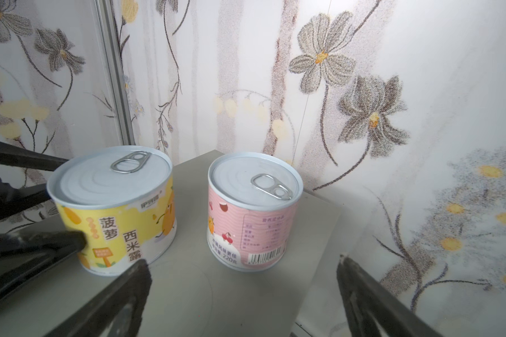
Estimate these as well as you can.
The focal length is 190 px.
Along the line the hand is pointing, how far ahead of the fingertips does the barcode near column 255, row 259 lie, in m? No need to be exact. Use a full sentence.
The fingertips would draw even with the barcode near column 255, row 259 after a forward move of 0.04 m.
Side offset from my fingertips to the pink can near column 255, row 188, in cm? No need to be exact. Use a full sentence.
The off-center distance of the pink can near column 255, row 188 from the gripper centerline is 1 cm right.
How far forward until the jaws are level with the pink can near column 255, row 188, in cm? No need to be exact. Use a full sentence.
The forward offset of the pink can near column 255, row 188 from the gripper's fingertips along the gripper's axis is 6 cm.
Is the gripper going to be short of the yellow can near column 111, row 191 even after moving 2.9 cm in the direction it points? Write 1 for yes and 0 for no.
1
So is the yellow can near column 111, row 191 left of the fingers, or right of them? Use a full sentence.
Measured against the claw, the yellow can near column 111, row 191 lies left.
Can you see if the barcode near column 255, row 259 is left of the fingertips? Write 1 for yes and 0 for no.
0
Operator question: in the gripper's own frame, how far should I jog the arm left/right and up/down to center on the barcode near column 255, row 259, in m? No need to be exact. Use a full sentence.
The alignment correction needed for the barcode near column 255, row 259 in the gripper's frame is 0.01 m right and 0.04 m down.
